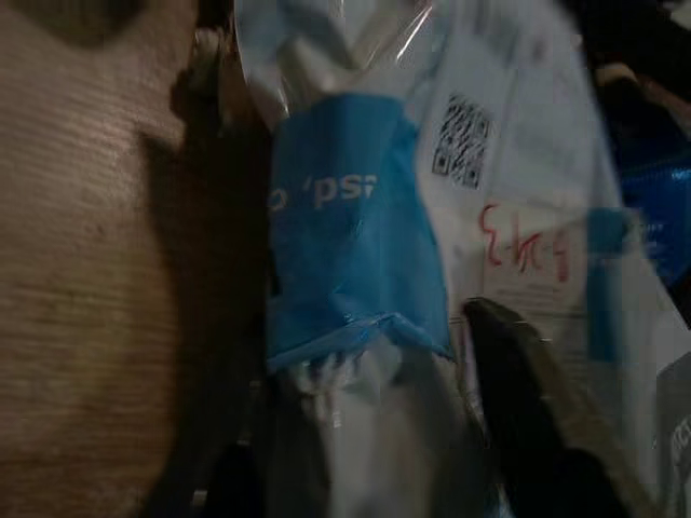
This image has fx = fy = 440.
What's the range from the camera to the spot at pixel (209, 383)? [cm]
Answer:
Somewhere near 8.0 cm.
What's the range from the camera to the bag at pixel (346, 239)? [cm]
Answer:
Somewhere near 8.3 cm.
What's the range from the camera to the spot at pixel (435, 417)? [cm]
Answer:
Somewhere near 8.8 cm.
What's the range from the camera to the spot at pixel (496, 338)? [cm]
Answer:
Somewhere near 9.4 cm.
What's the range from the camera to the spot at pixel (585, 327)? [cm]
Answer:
Somewhere near 12.7 cm.
